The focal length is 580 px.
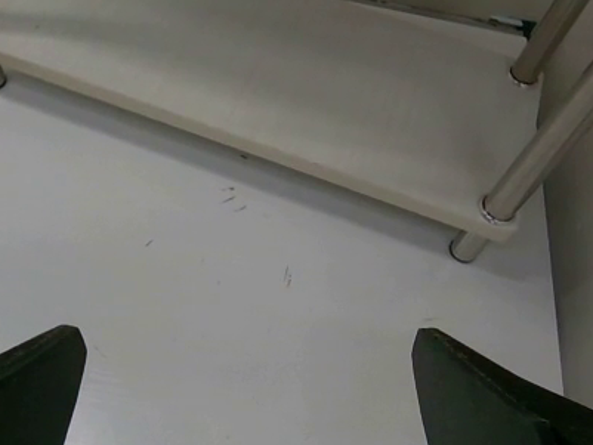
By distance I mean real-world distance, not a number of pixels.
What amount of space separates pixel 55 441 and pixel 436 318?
393mm

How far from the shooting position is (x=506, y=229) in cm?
45.1

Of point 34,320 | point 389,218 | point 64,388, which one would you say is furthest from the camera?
point 389,218

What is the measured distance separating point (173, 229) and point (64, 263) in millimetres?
92

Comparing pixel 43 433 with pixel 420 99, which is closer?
pixel 43 433

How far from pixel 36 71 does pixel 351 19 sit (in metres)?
0.285

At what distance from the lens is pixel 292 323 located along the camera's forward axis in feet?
1.500

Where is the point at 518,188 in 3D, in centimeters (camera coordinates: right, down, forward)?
(15.9, -2.4, 42.6)

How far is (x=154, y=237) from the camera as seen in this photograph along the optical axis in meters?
0.478

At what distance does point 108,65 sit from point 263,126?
0.455 feet

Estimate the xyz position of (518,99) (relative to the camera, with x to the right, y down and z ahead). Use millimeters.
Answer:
(196, -108, 531)

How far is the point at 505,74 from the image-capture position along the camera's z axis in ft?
1.797

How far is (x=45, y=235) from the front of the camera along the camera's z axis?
463mm

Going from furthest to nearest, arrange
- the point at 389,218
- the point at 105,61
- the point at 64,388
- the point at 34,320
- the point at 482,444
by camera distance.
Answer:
the point at 389,218, the point at 105,61, the point at 34,320, the point at 64,388, the point at 482,444

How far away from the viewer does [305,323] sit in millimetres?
459

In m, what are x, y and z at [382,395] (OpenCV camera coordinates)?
(0.065, 0.132, 0.437)

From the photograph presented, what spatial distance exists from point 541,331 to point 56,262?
403mm

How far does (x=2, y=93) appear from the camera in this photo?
20.94 inches

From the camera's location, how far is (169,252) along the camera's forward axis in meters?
0.473

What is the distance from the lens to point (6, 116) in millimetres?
519

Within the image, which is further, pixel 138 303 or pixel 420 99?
pixel 420 99

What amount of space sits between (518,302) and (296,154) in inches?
8.99

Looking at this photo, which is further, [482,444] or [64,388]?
[64,388]
